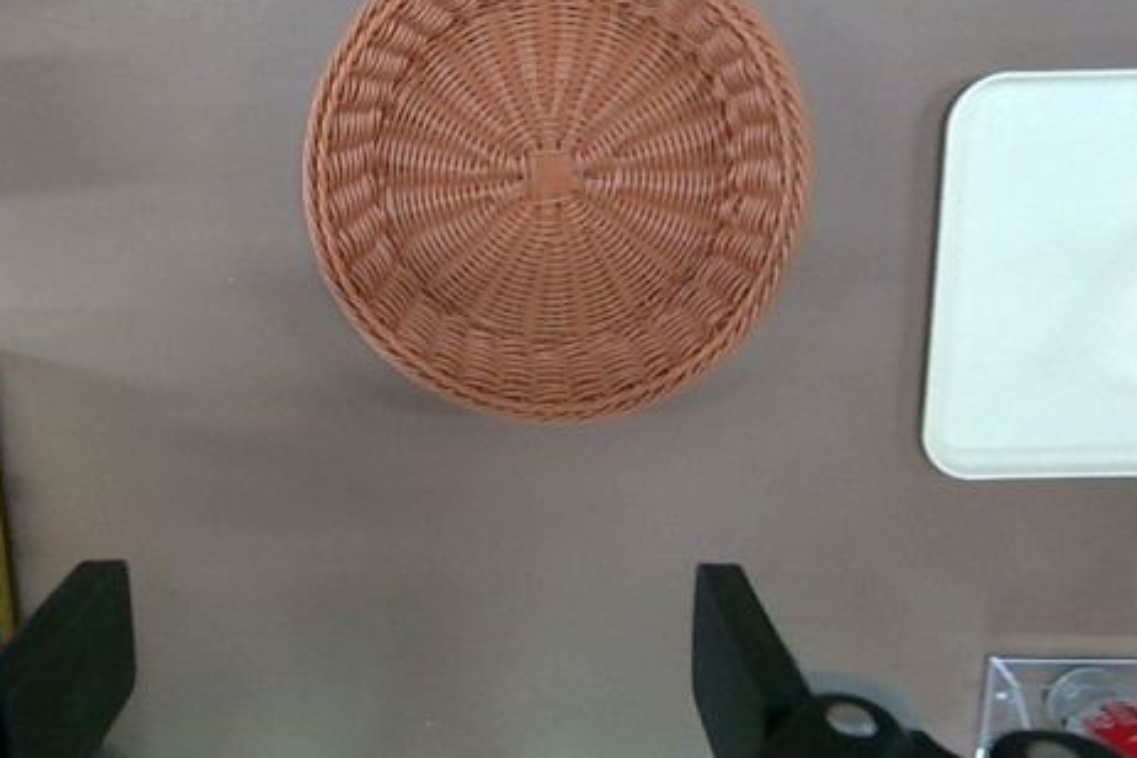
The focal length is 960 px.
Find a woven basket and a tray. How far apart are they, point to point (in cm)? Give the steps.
Woven basket: at (559, 168), depth ≈ 59.2 cm
Tray: at (1052, 286), depth ≈ 61.0 cm
Offset across the image ≈ 32.6 cm
Depth offset = 61.0 − 59.2 = 1.8 cm
Straight-line distance = √(offset across the image² + depth offset²) = √(32.6² + 1.8²) = 32.6 cm
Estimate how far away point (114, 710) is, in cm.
14.0
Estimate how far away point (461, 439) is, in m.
0.649
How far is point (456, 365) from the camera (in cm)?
59.3
